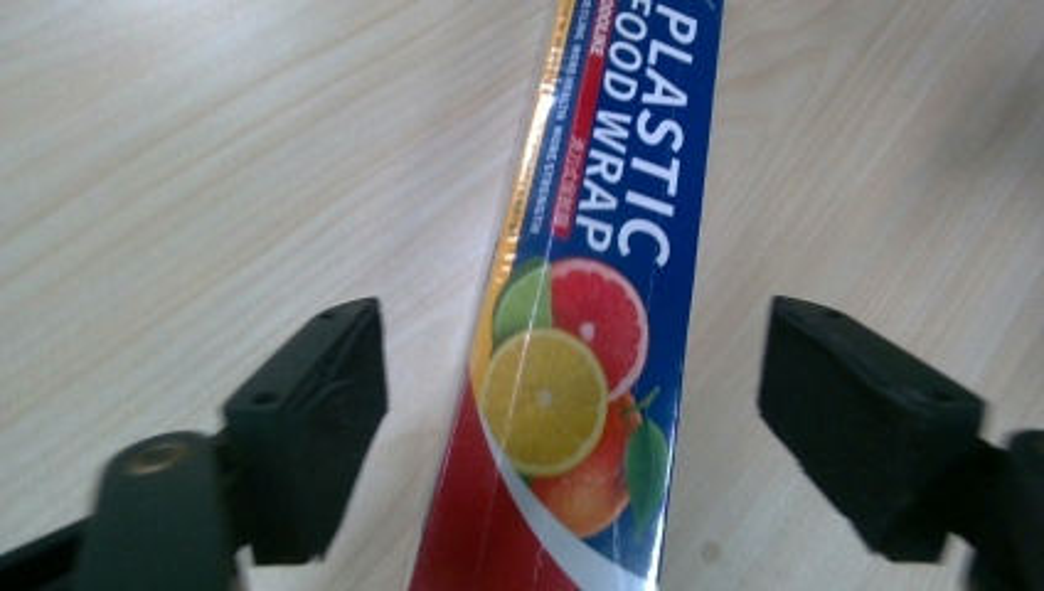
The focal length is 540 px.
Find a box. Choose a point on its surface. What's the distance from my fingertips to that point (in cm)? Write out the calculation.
Where the fingertips would meet: pixel (567, 331), depth: about 11.4 cm
Box: pixel (550, 503), depth: about 11.2 cm
Forward = object depth - fingertip depth = 11.2 - 11.4 = -0.2 cm
Right of the fingertips: about -0.4 cm
Down from the fingertips: about 3.6 cm
Total distance = sqrt(forward^2 + right^2 + down^2) = sqrt((-0.2)^2 + (-0.4)^2 + 3.6^2) = 3.6 cm
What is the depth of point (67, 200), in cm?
16.5
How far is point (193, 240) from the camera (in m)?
0.169
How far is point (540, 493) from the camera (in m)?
0.112
